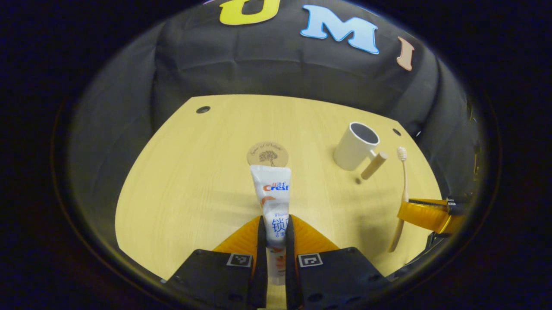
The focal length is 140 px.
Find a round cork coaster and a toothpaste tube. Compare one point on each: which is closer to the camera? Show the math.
Round cork coaster: pixel (267, 154), depth ≈ 34.5 cm
Toothpaste tube: pixel (271, 177), depth ≈ 12.3 cm
Comparison: 12.3 < 34.5
Answer: toothpaste tube
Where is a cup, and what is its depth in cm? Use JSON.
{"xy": [359, 142], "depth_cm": 25.7}
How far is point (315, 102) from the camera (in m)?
0.61
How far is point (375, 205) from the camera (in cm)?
25.6
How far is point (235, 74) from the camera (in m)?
0.59
